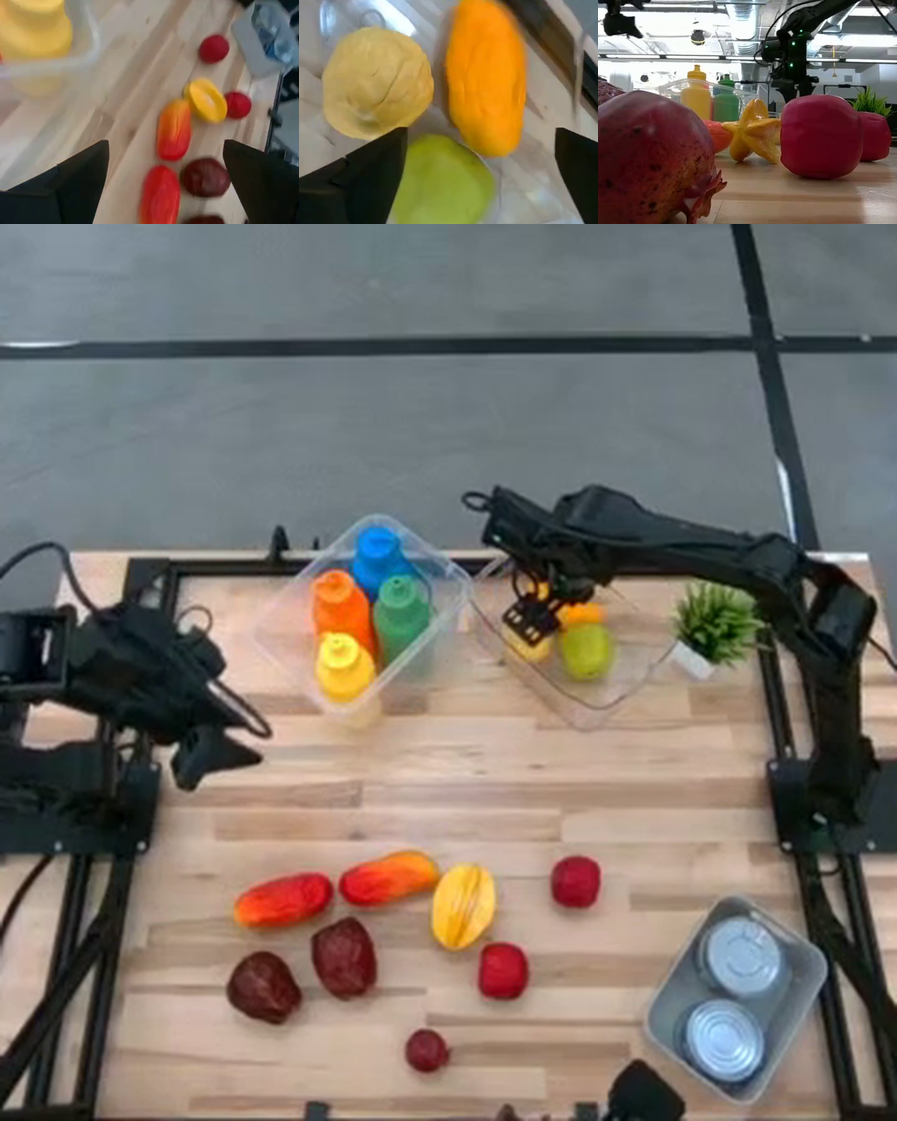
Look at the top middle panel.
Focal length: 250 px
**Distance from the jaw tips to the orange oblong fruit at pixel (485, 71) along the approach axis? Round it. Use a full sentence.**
To be level with the orange oblong fruit at pixel (485, 71), the gripper must still advance 6 cm.

